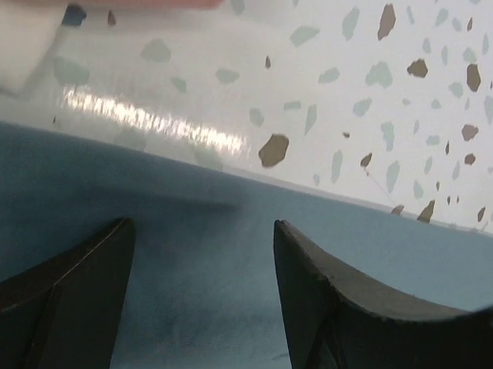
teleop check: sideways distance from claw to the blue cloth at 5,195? Roughly 7 cm left.
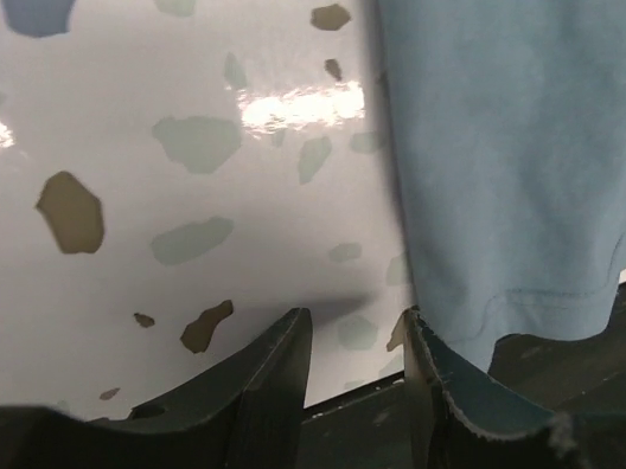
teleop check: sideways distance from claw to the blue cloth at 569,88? Roughly 7 cm right.
